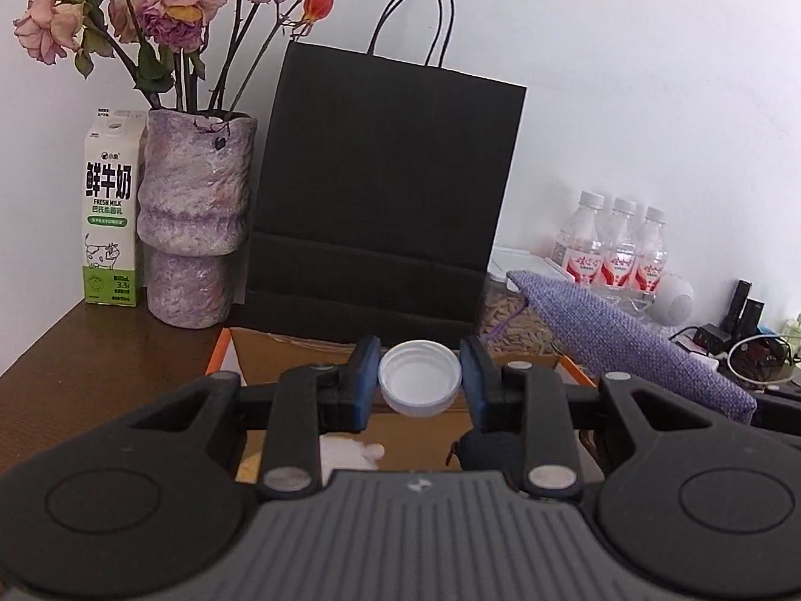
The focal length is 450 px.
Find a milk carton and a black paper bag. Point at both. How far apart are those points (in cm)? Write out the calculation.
Milk carton: at (110, 218), depth ≈ 42.8 cm
Black paper bag: at (384, 218), depth ≈ 46.5 cm
Gap across the image ≈ 31.7 cm
Depth gap = 46.5 − 42.8 = 3.7 cm
Distance = √(gap across the image² + depth gap²) = √(31.7² + 3.7²) = 31.9 cm
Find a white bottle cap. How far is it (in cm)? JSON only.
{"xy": [421, 378], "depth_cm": 12.5}
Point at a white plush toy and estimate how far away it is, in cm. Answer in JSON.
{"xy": [352, 457], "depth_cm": 28.1}
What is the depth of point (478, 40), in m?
0.533
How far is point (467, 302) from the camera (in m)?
0.494
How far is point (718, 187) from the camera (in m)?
0.644
